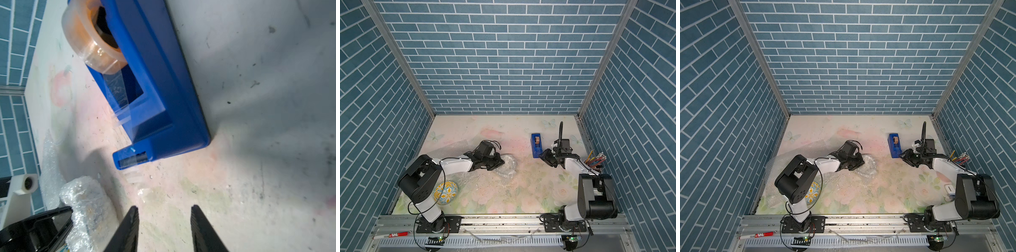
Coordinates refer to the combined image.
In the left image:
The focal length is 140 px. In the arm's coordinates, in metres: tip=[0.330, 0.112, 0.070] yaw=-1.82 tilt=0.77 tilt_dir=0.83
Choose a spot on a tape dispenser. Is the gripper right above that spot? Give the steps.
Tape dispenser: at (153, 85)
Where the gripper would land: (200, 177)
Error right in the picture ≈ -0.011 m
Error up in the picture ≈ 0.077 m
Picture right, in the arm's axes = (cos(yaw), sin(yaw)) = (cos(-1.82), sin(-1.82)) = (-0.247, -0.969)
Picture up, in the arm's axes = (-sin(yaw), cos(yaw)) = (0.969, -0.247)
Move = error right × picture right + error up × picture up = -0.011 × (-0.247, -0.969) + 0.077 × (0.969, -0.247) = (0.077, -0.008) m
New position = tip + move = (0.330, 0.112) + (0.077, -0.008) = (0.407, 0.104) m
Length of the move = √(0.077² + (-0.008)²) = 0.077 m
Lined up (within 0.02 m)? 0.077 ≥ 0.02, so no
